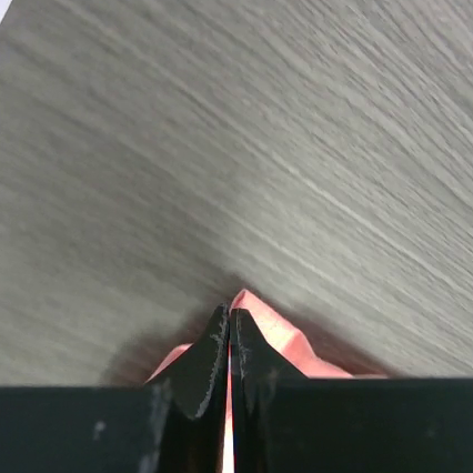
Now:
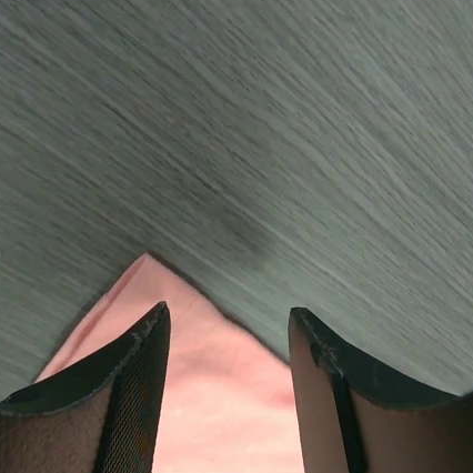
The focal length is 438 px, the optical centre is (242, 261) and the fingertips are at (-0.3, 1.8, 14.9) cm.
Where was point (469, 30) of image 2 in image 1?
out of view
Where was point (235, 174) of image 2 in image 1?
[314, 156]
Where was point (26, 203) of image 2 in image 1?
[101, 200]
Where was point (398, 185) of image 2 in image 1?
out of view
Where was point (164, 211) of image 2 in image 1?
[240, 199]
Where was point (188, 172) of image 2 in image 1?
[264, 157]
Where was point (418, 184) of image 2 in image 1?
out of view
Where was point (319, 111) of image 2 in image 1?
[402, 83]
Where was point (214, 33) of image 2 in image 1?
[291, 4]
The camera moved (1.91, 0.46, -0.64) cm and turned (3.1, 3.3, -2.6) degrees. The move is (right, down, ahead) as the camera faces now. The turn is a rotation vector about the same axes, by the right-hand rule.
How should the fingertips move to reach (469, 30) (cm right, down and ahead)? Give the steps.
Same point in image 1: out of view, so can't triangulate
Depth ≈ 15.5 cm
Right of the camera ≈ 8.2 cm
Down from the camera ≈ -8.3 cm
From the fingertips = (right, down, depth) - fingertips = (8.2, -8.3, 15.5) - (-0.3, 1.8, 14.9) = (8.5, -10.1, 0.6) cm
If I closed now, would that point be between the fingertips? no
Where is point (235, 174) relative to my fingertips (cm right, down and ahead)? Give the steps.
Same point in image 1: (314, 156)
Lens distortion: small
Corrected for the turn = (314, 156) rotated by (-3.1, -3.3, 2.6) degrees = (292, 184)
Parallax in x = 292 - 235 = 57 px
Pixels from centre = 292 - 242 = 50 px
Depth = (focal length · move right - pixels from centre · move ahead) / parallax = (438 · 1.91 - 50 · (-0.64)) / 57 = (836.58 - (-32)) / 57 = 868.58 / 57 = 15.2 cm
Right of the camera = (x - centre x) · depth / focal length = (235 - 242) · 15.2 / 438 = -0.2 cm
Down from the camera = (y - centre y) · depth / focal length = (174 - 261) · 15.2 / 438 = -3.0 cm
From the fingertips = (right, down, depth) - fingertips = (-0.2, -3.0, 15.2) - (-0.3, 1.8, 14.9) = (0.1, -4.8, 0.3) cm
If I closed now, would that point be between the fingertips? no
